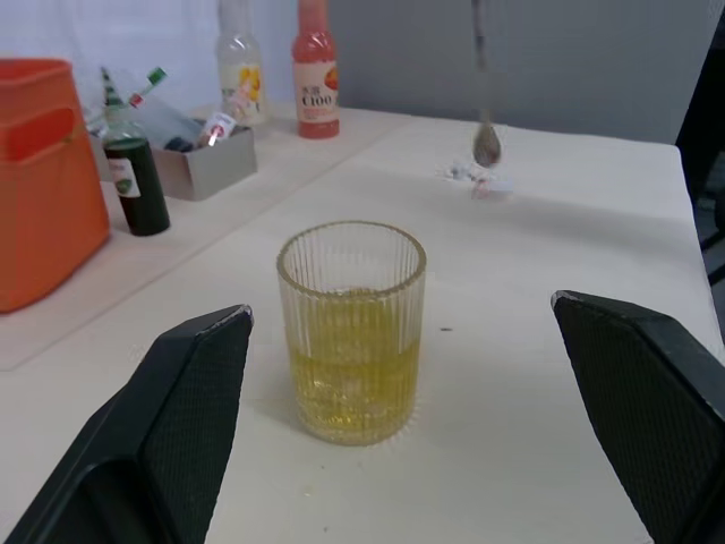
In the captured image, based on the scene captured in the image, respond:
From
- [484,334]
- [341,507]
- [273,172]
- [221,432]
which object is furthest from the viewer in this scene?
[273,172]

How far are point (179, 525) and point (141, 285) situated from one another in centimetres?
32.6

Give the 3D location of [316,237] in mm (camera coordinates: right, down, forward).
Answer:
(-22, -17, 226)

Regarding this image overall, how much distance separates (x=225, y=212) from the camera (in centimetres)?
45.7

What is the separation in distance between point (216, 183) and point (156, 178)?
9.2 centimetres

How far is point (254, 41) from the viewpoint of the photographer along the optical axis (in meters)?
0.610

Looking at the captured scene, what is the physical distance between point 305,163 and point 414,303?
405 mm

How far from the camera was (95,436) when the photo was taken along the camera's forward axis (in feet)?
0.192

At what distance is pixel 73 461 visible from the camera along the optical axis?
57 mm

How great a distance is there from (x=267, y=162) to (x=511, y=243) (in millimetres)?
329

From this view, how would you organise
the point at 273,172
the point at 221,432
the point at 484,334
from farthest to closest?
the point at 273,172
the point at 484,334
the point at 221,432

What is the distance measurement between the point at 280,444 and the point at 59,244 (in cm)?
24.6

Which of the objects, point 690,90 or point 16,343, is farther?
point 690,90

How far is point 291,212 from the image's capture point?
1.485 ft

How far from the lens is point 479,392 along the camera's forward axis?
0.255 m

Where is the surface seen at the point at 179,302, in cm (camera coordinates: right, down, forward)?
(-13.6, 2.2, 33.4)

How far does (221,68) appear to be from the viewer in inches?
23.78

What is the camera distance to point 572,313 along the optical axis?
0.306 feet

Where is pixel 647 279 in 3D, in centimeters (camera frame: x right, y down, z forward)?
(22.1, 0.6, 34.1)

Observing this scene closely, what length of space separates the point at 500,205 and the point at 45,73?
398 millimetres

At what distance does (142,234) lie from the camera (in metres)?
0.412

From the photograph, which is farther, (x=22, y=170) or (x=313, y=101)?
(x=313, y=101)

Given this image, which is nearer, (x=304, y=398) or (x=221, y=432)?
(x=221, y=432)
